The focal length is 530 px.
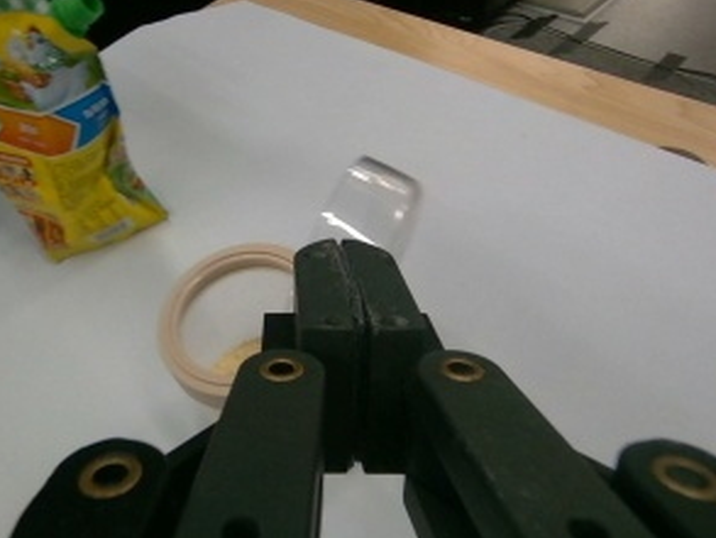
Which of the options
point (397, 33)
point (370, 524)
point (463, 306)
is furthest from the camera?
point (397, 33)

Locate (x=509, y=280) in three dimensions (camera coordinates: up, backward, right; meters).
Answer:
(-0.007, -0.342, 0.093)

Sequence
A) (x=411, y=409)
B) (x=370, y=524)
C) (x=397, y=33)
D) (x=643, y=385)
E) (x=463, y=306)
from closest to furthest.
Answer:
1. (x=411, y=409)
2. (x=370, y=524)
3. (x=643, y=385)
4. (x=463, y=306)
5. (x=397, y=33)

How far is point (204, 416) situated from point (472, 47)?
0.424 meters

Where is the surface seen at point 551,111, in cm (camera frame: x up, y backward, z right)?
(12.4, -43.2, 14.9)

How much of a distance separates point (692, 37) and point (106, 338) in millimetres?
1836

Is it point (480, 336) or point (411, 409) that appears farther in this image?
point (480, 336)

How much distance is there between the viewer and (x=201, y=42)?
0.559 meters

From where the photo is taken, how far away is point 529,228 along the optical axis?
36.5 cm

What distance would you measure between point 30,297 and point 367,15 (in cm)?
44.7

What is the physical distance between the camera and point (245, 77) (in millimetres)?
508

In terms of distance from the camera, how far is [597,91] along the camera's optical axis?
18.51 inches

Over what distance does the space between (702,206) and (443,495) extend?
36.3 centimetres

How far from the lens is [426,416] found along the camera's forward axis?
0.234 ft

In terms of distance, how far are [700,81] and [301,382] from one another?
176.6cm

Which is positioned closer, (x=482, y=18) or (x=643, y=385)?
(x=643, y=385)

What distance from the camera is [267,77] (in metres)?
0.504

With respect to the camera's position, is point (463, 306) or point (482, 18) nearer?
point (463, 306)

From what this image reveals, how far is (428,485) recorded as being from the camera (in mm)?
75

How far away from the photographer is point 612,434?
11.09 inches

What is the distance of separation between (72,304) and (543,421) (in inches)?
14.86

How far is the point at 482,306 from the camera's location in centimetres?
33.2

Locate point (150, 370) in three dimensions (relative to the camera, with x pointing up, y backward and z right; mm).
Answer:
(-65, -326, -132)
